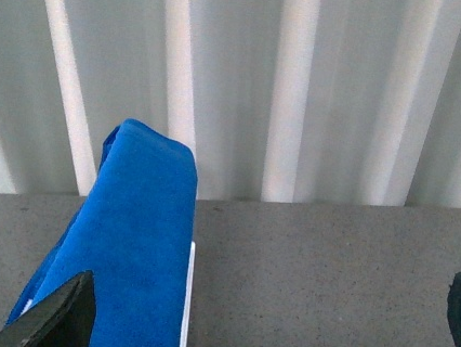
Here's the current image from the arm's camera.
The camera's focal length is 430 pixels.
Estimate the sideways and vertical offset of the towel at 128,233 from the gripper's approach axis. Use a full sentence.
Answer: Move 0.089 meters left and 0.131 meters down.
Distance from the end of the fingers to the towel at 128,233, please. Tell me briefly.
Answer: Distance from the fingertips to the towel at 128,233: 0.266 meters.
